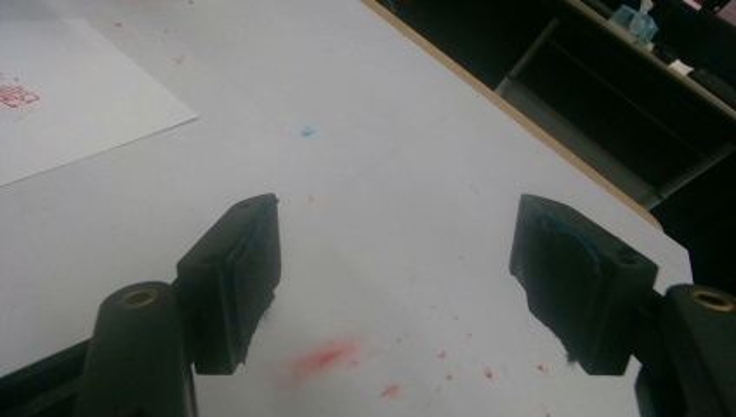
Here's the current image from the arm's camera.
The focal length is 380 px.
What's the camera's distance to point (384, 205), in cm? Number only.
23.9
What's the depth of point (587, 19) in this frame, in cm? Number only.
101.9
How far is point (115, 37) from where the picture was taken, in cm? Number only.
23.1
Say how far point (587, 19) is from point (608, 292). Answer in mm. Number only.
1223
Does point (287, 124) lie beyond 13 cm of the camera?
yes
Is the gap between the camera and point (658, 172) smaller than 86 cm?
no
